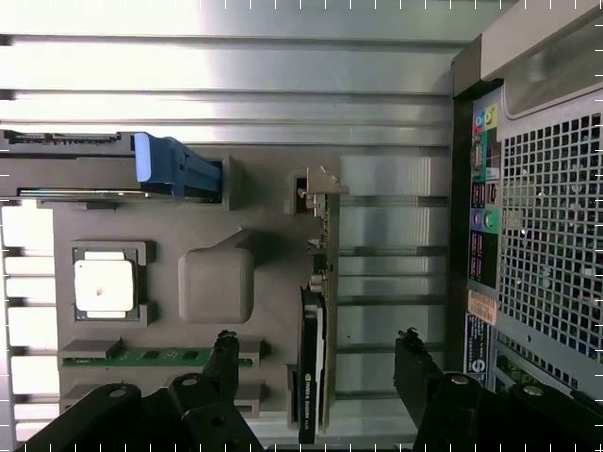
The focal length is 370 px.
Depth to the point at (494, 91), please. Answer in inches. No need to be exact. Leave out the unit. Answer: 10
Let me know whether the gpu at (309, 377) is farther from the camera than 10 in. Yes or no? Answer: no
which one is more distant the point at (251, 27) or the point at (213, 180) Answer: point at (251, 27)
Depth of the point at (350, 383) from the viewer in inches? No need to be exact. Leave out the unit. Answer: 12
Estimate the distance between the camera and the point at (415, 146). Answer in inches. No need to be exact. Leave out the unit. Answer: 11
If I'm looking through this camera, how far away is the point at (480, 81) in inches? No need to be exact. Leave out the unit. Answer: 9
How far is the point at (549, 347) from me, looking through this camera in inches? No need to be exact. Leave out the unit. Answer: 8
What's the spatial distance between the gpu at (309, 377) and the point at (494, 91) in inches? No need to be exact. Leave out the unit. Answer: 9
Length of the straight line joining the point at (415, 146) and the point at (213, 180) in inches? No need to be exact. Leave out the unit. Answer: 6
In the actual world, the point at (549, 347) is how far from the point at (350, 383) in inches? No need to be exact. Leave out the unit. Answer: 6
